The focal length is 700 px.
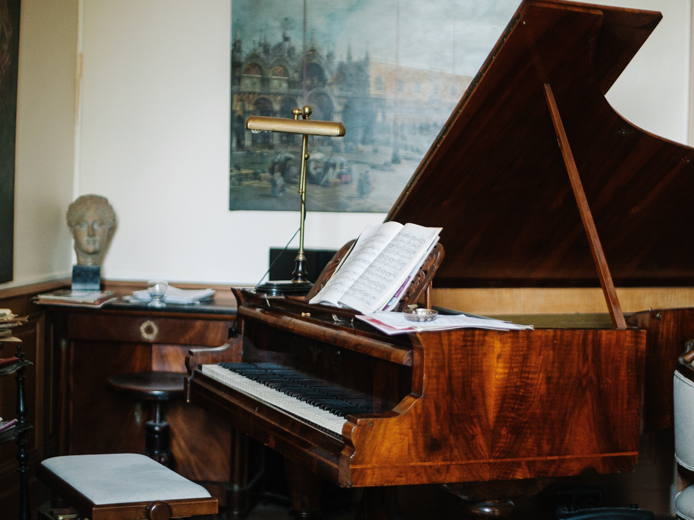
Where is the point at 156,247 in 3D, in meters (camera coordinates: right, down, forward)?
(-1.03, -0.07, 3.84)

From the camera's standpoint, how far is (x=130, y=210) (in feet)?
12.6

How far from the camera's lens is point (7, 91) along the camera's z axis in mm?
3083

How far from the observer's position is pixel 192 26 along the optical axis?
150 inches

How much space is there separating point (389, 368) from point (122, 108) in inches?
104

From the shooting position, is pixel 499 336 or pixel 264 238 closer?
pixel 499 336

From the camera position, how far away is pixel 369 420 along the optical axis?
5.12 ft

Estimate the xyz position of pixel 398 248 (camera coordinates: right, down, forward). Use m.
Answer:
(0.15, -0.03, 2.04)

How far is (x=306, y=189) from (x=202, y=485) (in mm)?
1546

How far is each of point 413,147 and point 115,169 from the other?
1607mm

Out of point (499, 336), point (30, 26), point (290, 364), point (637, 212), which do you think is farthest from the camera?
point (30, 26)

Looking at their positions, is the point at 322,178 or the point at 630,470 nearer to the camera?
the point at 630,470

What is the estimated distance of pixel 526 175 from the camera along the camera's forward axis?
2.41m

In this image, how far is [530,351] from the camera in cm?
169

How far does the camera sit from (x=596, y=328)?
1835mm

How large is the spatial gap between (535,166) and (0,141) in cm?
222

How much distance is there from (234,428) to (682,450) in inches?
72.6

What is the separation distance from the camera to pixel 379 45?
3.72m

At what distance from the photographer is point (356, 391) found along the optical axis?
194cm

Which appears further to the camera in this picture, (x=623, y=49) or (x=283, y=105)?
(x=283, y=105)

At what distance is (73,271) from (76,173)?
590 millimetres

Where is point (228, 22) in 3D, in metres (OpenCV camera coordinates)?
(-0.63, -1.28, 3.79)

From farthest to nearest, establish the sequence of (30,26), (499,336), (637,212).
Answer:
1. (30,26)
2. (637,212)
3. (499,336)
